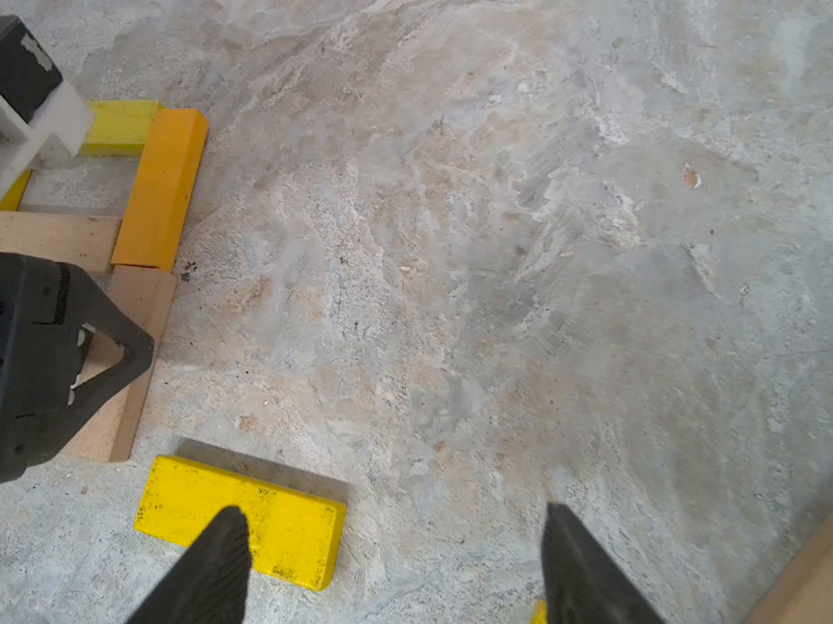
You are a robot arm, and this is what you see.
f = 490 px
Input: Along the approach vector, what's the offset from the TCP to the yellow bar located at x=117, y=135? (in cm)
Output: Still 23.6 centimeters.
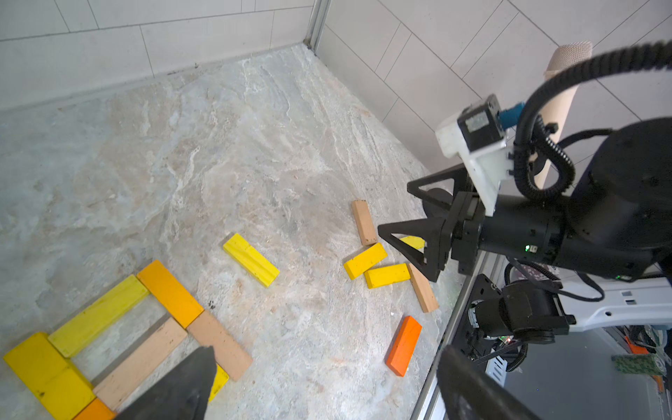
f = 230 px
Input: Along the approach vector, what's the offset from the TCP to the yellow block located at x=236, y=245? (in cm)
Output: Still 23.6 centimeters.
